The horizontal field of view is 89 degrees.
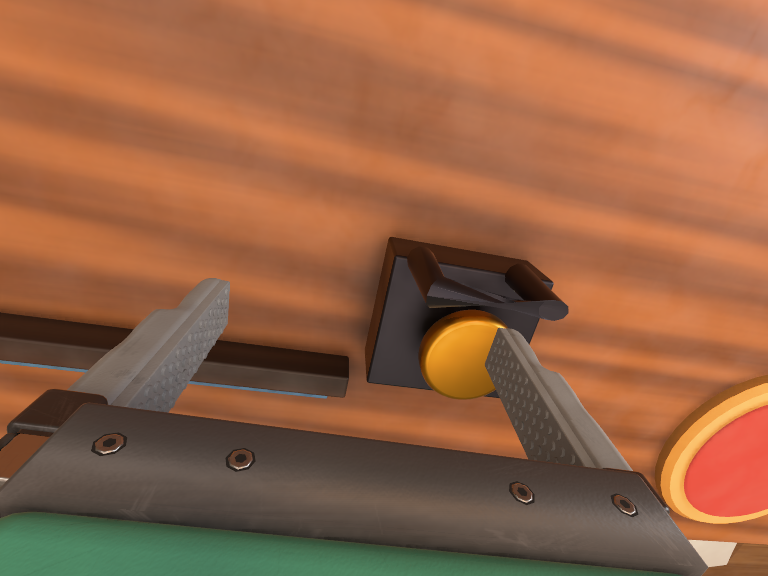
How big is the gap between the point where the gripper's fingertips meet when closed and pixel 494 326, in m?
0.082

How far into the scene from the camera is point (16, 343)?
0.778 ft

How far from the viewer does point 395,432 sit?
0.327m

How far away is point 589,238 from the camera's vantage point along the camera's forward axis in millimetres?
269

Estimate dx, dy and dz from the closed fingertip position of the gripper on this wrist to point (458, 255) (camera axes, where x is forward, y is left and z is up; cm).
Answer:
(8.3, -5.5, 3.6)

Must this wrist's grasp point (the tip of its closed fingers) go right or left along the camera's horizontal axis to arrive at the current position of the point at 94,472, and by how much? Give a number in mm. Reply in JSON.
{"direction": "left", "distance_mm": 35}

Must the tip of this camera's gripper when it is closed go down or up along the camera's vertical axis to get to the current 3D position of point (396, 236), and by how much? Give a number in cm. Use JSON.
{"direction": "up", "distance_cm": 5.0}

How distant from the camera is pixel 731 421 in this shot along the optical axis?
334 millimetres

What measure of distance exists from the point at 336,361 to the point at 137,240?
5.94 inches

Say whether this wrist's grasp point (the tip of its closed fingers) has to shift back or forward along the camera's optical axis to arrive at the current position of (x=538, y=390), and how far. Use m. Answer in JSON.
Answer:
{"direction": "back", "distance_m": 0.036}

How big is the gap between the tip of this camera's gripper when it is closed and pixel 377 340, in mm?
81

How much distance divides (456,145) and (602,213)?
0.112 metres

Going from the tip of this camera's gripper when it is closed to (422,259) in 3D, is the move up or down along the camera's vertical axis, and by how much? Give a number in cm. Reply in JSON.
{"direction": "up", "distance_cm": 3.0}

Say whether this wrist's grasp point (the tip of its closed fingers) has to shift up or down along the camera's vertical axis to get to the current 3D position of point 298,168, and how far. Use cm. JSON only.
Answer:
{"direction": "up", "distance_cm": 8.8}

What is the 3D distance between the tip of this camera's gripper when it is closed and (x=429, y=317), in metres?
0.083

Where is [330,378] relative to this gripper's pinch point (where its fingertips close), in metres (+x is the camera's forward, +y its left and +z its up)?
(0.102, 0.029, -0.046)

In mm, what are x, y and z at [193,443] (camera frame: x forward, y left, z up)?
(67, 32, -26)

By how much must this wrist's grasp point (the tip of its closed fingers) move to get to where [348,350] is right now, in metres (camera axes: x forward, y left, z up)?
(0.127, 0.019, -0.031)

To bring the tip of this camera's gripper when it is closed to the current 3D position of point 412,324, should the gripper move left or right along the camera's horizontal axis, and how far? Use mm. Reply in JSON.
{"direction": "right", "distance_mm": 25}

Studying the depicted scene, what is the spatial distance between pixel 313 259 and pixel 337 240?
0.021m
